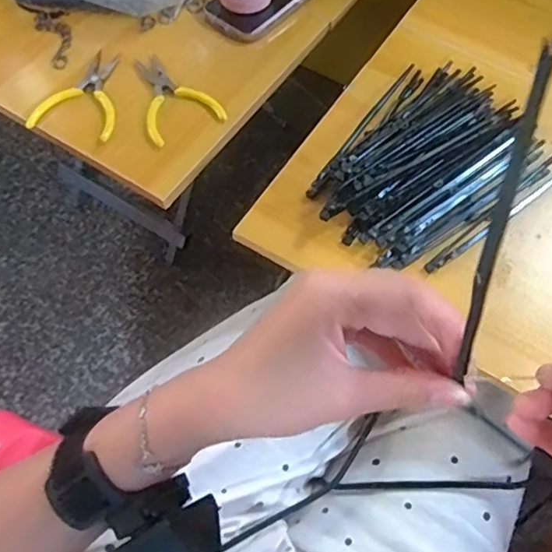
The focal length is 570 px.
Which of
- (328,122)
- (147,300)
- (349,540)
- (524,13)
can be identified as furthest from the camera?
(147,300)

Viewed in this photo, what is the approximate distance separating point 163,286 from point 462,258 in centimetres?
66.3

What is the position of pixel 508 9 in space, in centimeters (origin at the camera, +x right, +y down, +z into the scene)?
(25.0, -28.6, 57.5)

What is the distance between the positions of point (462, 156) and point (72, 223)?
31.34 inches

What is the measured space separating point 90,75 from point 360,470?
45.6cm

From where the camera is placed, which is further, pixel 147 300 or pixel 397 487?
pixel 147 300

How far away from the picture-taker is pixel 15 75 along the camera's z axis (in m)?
0.585

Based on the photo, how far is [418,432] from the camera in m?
0.474

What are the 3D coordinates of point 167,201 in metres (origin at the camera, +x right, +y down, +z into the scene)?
(-0.098, -0.069, 0.524)

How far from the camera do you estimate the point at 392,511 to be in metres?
0.445

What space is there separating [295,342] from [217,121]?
35.8 centimetres

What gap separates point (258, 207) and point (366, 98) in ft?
0.518

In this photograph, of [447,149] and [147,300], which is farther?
[147,300]

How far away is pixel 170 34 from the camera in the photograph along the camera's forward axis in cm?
61.2

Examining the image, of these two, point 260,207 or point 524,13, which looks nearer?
point 260,207

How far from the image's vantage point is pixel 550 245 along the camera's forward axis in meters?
0.451

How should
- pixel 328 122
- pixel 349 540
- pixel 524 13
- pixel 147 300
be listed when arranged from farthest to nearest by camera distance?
1. pixel 147 300
2. pixel 524 13
3. pixel 328 122
4. pixel 349 540

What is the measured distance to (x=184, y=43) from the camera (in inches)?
23.81

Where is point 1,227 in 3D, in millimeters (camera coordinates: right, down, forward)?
(-495, -91, 1064)

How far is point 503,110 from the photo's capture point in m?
0.504

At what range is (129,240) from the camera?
3.451ft

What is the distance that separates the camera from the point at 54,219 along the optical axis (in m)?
1.072

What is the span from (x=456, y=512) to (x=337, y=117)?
13.49 inches
